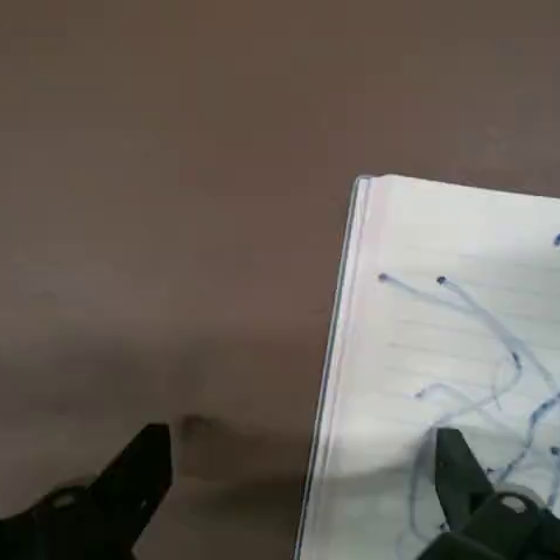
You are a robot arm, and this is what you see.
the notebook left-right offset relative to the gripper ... Right by 7.2 cm.
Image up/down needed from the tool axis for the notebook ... Up.
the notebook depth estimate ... 14.3 cm.
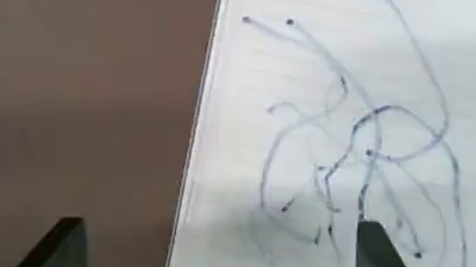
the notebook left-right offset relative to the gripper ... Right by 9.1 cm.
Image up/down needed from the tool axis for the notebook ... Up.
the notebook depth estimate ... 19.4 cm.
